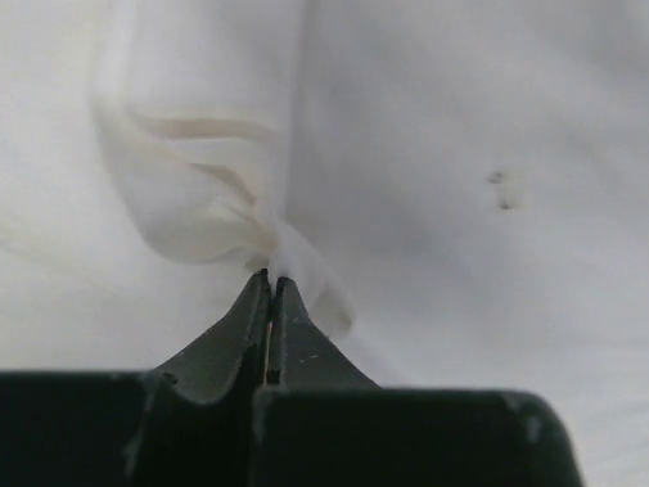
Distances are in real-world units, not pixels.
[INFO] d(point column 447, row 258, point column 365, row 81): 7.6 cm
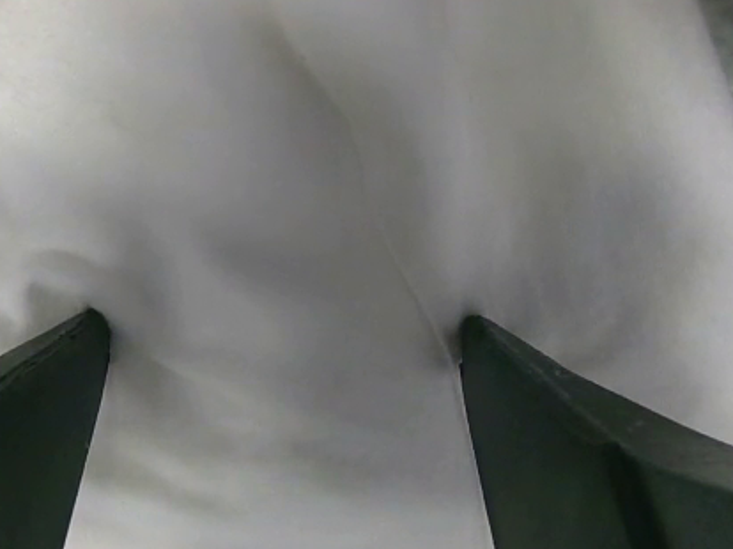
[INFO] d(point column 71, row 241, point column 599, row 470): 10.2 cm
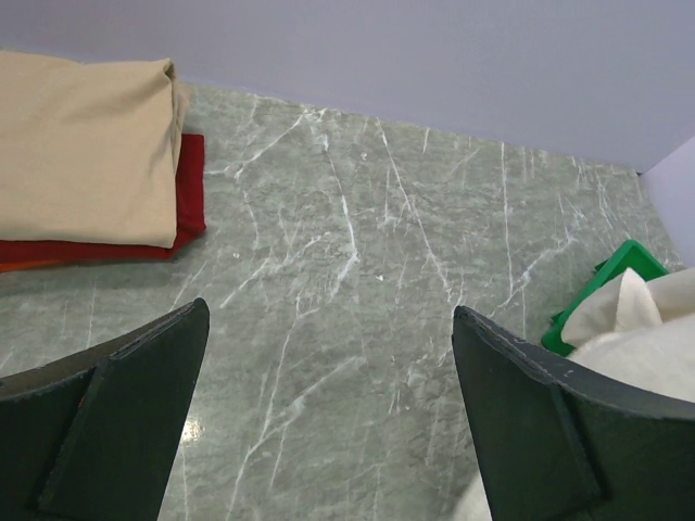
[INFO] d(point column 677, row 248, point column 138, row 267): 88.6 cm
